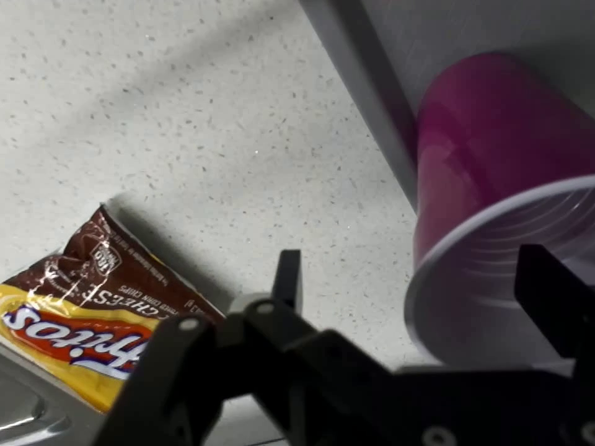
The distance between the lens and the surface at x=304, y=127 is 0.24 meters.
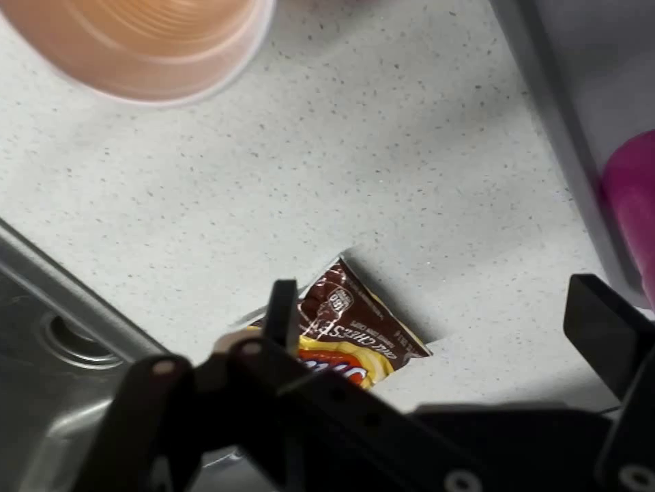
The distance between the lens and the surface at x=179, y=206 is 0.35 meters.
